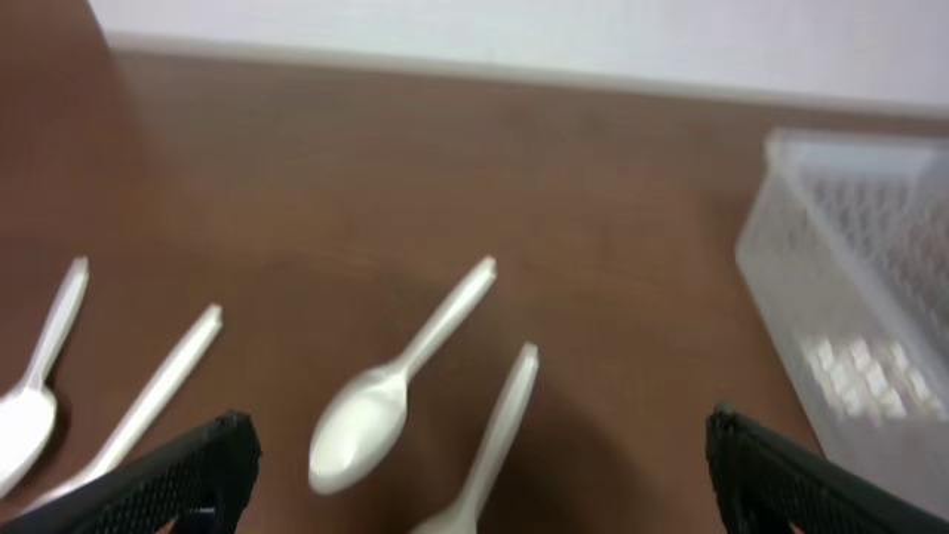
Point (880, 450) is 48 millimetres above the tabletop.
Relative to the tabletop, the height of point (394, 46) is 21 millimetres.
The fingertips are 142 millimetres off the tabletop.
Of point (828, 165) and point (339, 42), point (339, 42) is lower.
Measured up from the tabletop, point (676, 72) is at 19 millimetres.
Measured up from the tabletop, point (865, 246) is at 15 millimetres.
